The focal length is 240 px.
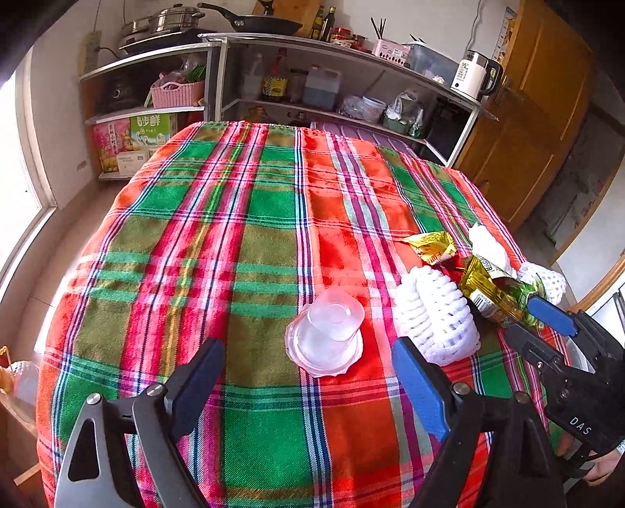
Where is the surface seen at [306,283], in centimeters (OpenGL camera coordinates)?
(-0.2, -0.7, -16.5)

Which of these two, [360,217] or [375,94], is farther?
[375,94]

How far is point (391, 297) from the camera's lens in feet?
0.572

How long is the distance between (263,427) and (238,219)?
0.159m

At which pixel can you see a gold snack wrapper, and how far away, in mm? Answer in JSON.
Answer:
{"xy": [492, 289], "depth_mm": 132}

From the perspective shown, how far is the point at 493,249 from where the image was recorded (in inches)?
8.38

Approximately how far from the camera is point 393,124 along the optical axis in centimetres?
98.6

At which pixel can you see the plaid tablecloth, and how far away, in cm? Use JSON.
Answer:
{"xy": [250, 242], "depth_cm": 18.0}

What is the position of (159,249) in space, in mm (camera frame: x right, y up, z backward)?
(-113, 18, -155)

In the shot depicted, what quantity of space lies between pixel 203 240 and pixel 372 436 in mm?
176

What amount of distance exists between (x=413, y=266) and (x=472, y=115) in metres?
0.996

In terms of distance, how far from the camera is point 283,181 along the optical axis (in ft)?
0.801

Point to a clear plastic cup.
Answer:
[326, 332]

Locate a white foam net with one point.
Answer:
(434, 312)

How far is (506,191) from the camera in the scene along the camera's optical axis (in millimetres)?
1021

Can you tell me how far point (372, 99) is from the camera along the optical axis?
3.218 ft

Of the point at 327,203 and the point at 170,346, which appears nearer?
the point at 170,346

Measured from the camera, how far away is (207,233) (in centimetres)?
17.7

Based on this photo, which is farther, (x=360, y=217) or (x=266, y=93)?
(x=266, y=93)

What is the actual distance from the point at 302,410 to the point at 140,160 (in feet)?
4.095

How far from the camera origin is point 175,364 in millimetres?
112
